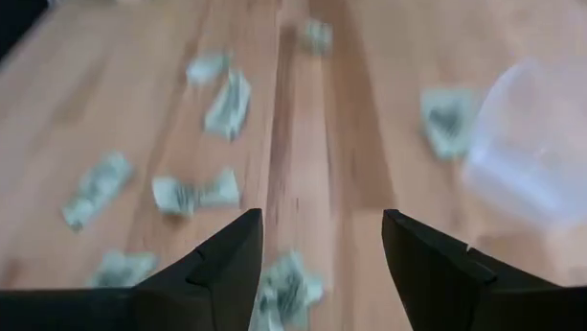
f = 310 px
Pick the nearer of the tub at x=540, y=138 and the scraps at x=228, y=104. Answer: tub
Say the depth of point x=232, y=11. Give it in centimeters. Answer: 37.4
I want to know how far point x=30, y=77 is from the camera. Give it in centimeters. Answer: 34.3
If I drew a straight line from the scraps at x=228, y=104 to the tub at x=540, y=138, how long would it be? Give it in centimeters. Answer: 24.4
Point x=125, y=128 vs point x=74, y=198: how much deeper into the scene is the first? Give it in centimeters. Answer: 3.9
I want to know how far point x=162, y=213 is from the camera. Give it in centimeters. Answer: 22.0
Please tell me the depth of point x=169, y=209 as seen from the camera. Give it in centimeters. Answer: 22.1
Camera distance of point x=299, y=250? Give it in centimeters. Answer: 19.3
